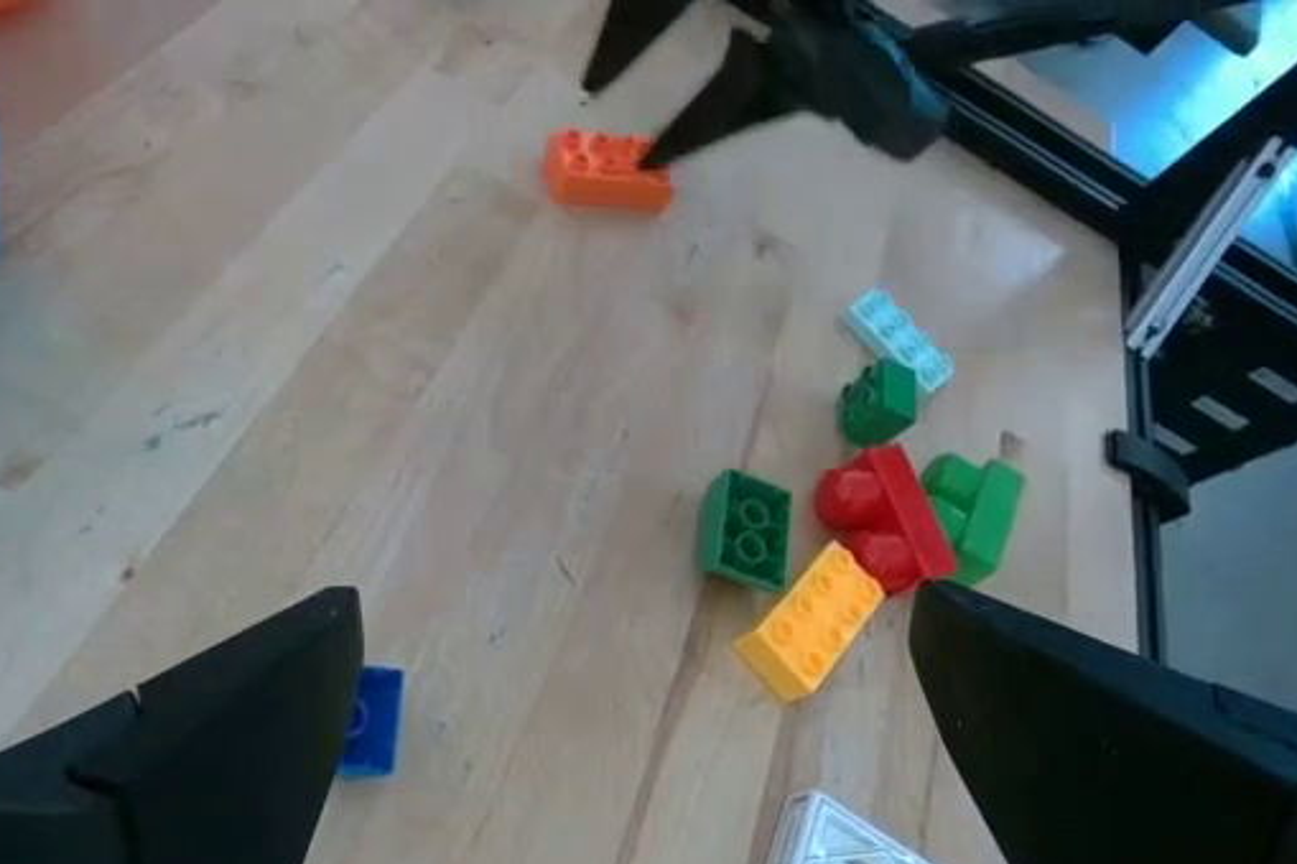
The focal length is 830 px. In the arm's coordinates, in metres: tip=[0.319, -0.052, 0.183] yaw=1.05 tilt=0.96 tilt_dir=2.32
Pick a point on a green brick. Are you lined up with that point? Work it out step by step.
Green brick: pixel (742, 526)
Going straight down, the gripper lands at: (359, 816)
Offset right in the picture: about 0.136 m
Offset up in the picture: about 0.115 m
Picture right, in the arm's axes = (cos(yaw), sin(yaw)) = (cos(1.05), sin(1.05)) = (0.498, 0.867)
Picture up, in the arm's axes = (-sin(yaw), cos(yaw)) = (-0.867, 0.498)
Move = offset right * picture right + offset up * picture up = 0.136 * (0.498, 0.867) + 0.115 * (-0.867, 0.498) = (-0.032, 0.175) m
New position = tip + move = (0.319, -0.052) + (-0.032, 0.175) = (0.287, 0.123) m
Length of the move = sqrt((-0.032)^2 + 0.175^2) = 0.178 m
Lined up (within 0.02 m)? 0.178 >= 0.02, so no
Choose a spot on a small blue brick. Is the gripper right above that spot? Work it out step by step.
Small blue brick: pixel (375, 722)
Going straight down, the gripper lands at: (359, 816)
Offset right in the picture: about -0.002 m
Offset up in the picture: about 0.024 m
Picture right, in the arm's axes = (cos(yaw), sin(yaw)) = (cos(1.05), sin(1.05)) = (0.498, 0.867)
Picture up, in the arm's axes = (-sin(yaw), cos(yaw)) = (-0.867, 0.498)
Move = offset right * picture right + offset up * picture up = -0.002 * (0.498, 0.867) + 0.024 * (-0.867, 0.498) = (-0.022, 0.010) m
New position = tip + move = (0.319, -0.052) + (-0.022, 0.010) = (0.297, -0.042) m
Length of the move = sqrt((-0.022)^2 + 0.010^2) = 0.024 m
Lined up (within 0.02 m)? 0.024 >= 0.02, so no
